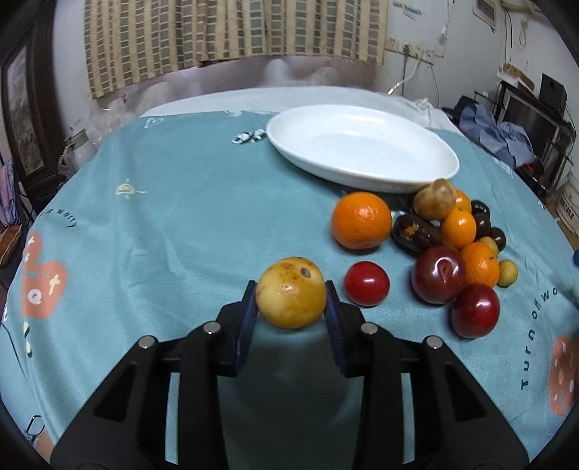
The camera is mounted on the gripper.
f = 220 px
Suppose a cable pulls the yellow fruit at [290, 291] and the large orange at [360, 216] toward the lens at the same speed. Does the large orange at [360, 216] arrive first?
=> No
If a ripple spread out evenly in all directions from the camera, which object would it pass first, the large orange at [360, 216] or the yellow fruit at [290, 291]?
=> The yellow fruit
